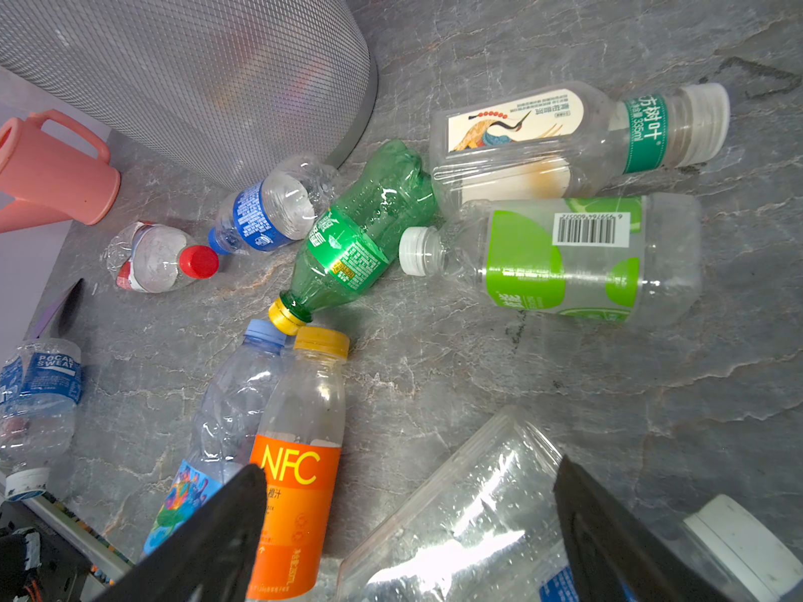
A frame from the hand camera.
Prompt: With y pointing up, when moving the mouse from the orange NFC bottle at pixel column 296, row 452 to the green bottle at pixel column 350, row 252, is the vertical offset positive or negative?
A) negative B) positive
Response: B) positive

Prompt: Using the usual image convention with the origin at the top-left corner, which has a greater row index: the green bottle at pixel column 350, row 252 or the orange NFC bottle at pixel column 296, row 452?
A) the green bottle B) the orange NFC bottle
Response: B) the orange NFC bottle

